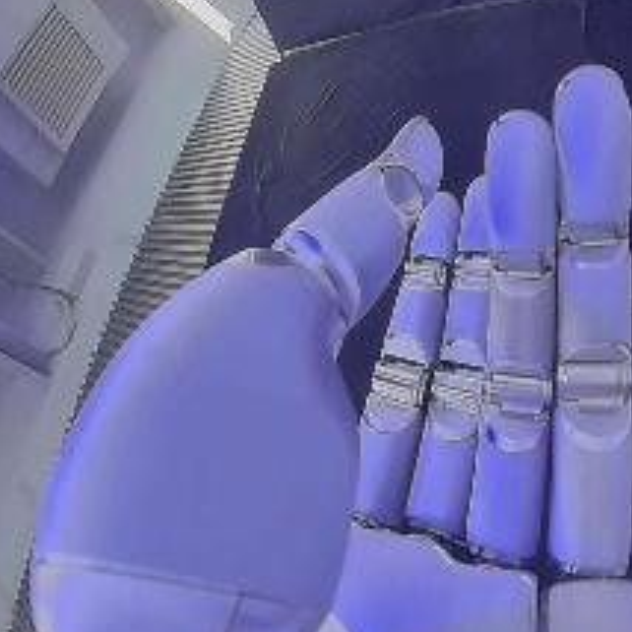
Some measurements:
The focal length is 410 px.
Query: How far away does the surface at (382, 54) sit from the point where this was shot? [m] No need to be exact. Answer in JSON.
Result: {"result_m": 1.1}
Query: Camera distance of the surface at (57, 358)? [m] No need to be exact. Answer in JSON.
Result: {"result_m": 1.4}
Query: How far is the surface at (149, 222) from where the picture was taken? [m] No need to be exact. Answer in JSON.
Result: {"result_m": 1.4}
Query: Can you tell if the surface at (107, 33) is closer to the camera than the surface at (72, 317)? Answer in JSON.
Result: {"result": false}
